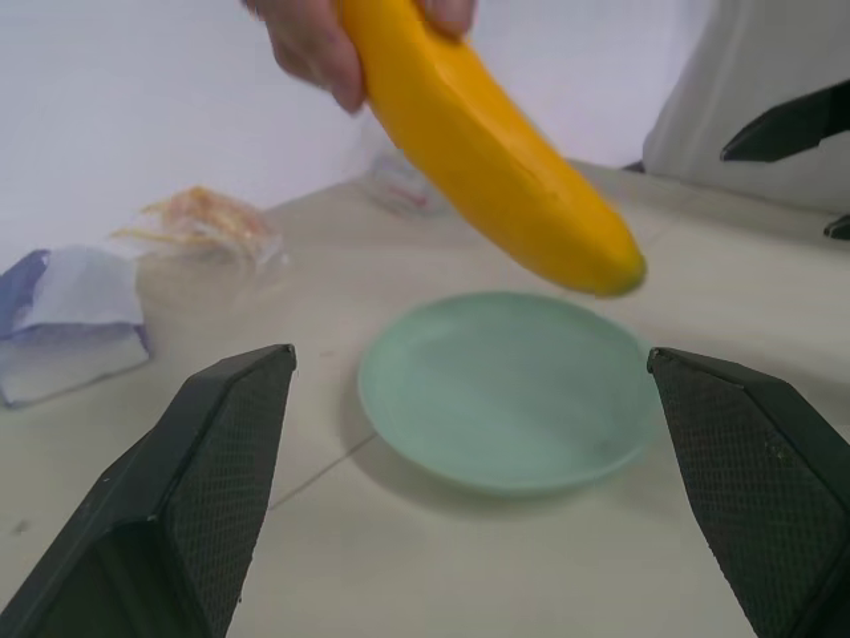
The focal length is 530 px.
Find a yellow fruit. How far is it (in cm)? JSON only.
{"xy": [434, 99], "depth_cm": 16.4}
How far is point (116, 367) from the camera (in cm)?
41.5
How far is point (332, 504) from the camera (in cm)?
29.2
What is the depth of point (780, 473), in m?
0.066
